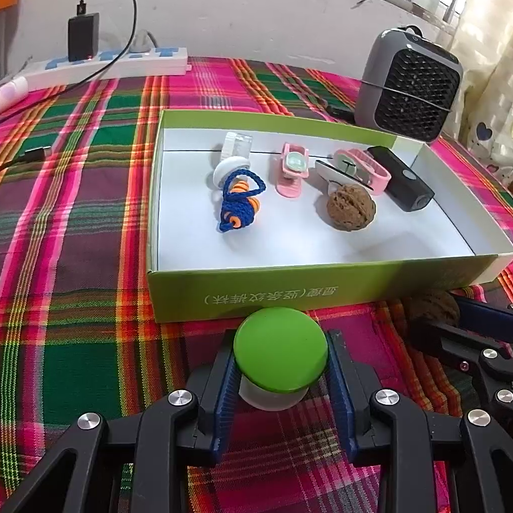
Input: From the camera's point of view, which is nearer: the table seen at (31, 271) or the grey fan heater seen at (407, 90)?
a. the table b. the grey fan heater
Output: a.
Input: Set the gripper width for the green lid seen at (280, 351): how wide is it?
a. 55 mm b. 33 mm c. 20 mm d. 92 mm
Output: b.
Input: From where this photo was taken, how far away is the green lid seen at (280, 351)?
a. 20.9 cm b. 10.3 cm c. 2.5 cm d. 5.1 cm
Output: b.
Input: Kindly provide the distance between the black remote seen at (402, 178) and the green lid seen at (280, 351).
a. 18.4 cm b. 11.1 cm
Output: a.
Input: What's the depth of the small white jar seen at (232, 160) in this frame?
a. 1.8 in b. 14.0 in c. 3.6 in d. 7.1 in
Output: d.
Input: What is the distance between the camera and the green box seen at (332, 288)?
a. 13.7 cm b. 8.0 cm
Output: a.
